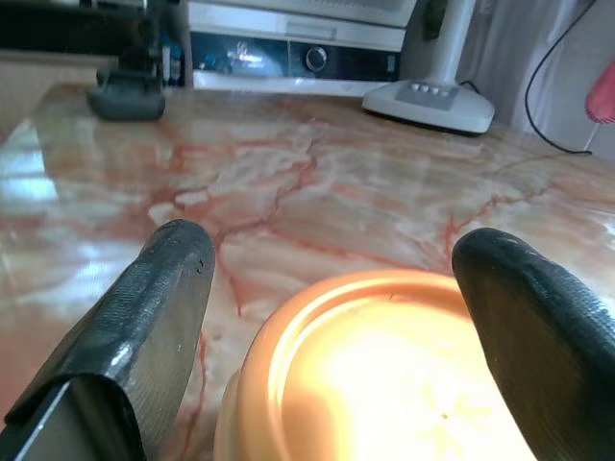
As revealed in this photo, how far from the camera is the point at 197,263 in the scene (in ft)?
0.283

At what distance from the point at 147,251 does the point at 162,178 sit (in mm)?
294

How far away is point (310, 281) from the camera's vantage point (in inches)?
9.82

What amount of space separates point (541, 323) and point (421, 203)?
32.3 centimetres

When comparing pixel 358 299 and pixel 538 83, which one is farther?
pixel 538 83

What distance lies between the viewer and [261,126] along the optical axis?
0.534 metres

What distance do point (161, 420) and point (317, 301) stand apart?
8.1cm

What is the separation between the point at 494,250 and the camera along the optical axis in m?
0.086

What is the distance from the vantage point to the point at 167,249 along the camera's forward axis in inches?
3.20

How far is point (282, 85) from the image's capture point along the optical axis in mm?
825

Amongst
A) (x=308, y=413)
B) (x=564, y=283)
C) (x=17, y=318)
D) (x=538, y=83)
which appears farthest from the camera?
(x=538, y=83)

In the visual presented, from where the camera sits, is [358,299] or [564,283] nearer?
[564,283]

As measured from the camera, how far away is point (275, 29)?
0.785m

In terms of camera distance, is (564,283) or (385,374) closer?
(564,283)

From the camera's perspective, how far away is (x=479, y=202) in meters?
0.402

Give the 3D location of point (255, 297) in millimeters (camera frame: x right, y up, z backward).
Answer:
(-34, -40, -230)

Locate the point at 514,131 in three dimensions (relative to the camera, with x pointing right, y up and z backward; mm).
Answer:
(391, 192, -743)

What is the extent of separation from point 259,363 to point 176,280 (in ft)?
0.172

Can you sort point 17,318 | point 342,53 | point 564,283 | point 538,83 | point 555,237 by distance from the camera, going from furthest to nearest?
point 342,53 > point 538,83 > point 555,237 > point 17,318 > point 564,283

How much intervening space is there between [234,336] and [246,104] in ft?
1.667

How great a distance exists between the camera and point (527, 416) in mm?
73

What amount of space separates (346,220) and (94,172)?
22.9 centimetres

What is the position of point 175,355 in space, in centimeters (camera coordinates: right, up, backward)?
(-2.5, -2.3, -7.1)
